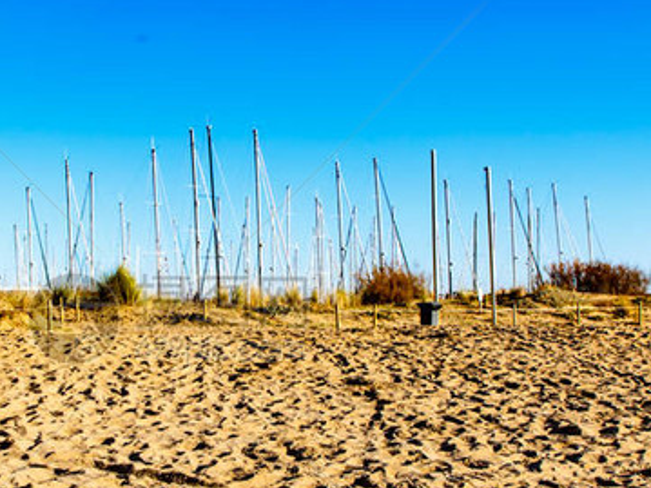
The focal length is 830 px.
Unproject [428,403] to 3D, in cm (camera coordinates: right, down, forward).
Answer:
(93, 151, 800)

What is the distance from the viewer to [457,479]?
5256 mm

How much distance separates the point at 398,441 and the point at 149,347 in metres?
6.22

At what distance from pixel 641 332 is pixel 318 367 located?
324 inches

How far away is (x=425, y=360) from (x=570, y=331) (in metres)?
5.76

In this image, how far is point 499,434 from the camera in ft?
22.0

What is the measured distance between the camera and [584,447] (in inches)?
252

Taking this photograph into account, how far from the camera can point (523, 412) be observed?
7.69 m

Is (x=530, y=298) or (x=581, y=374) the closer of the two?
(x=581, y=374)

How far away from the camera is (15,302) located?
1728cm

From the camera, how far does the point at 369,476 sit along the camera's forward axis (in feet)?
17.1

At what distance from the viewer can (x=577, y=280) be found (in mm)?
27950

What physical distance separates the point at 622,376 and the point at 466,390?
8.00 feet

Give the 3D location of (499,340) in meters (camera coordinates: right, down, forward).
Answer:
(2.74, 1.60, 14.19)

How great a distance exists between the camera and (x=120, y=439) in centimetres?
589

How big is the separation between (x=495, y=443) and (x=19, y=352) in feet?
22.9

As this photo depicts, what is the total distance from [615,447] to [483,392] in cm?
237

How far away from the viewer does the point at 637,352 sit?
1305cm

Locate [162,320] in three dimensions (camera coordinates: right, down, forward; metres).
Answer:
(-3.26, 1.53, 16.31)

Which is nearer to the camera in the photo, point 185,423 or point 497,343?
point 185,423

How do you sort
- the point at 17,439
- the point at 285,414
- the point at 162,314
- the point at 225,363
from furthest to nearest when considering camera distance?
the point at 162,314
the point at 225,363
the point at 285,414
the point at 17,439

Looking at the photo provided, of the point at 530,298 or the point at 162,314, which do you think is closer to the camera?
the point at 162,314

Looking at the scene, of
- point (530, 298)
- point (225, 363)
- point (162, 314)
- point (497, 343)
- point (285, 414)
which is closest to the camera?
point (285, 414)
